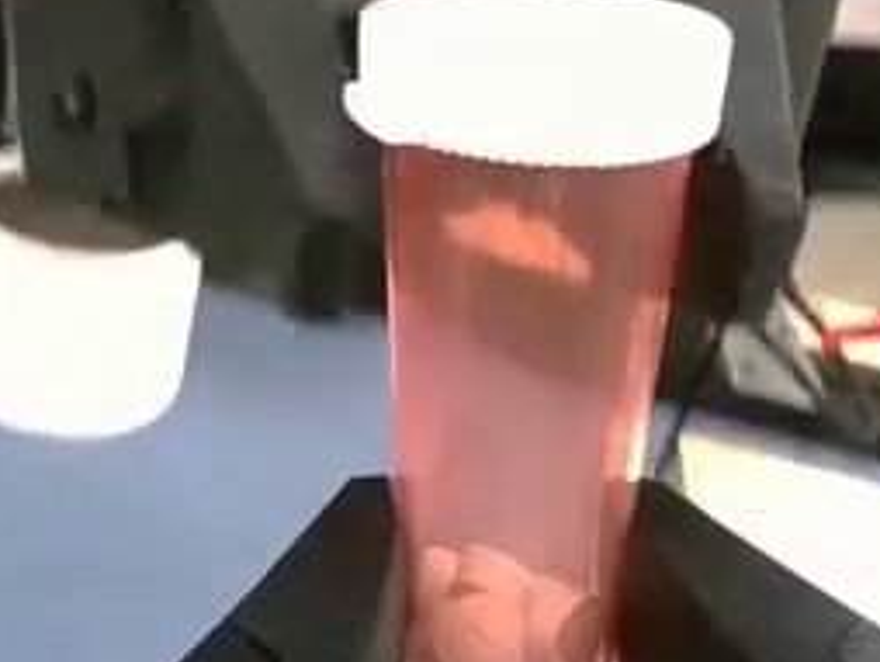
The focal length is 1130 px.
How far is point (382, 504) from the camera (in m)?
0.10
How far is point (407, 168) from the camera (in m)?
0.08
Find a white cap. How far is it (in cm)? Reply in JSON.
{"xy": [521, 74], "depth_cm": 7.1}
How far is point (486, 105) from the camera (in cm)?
7.1
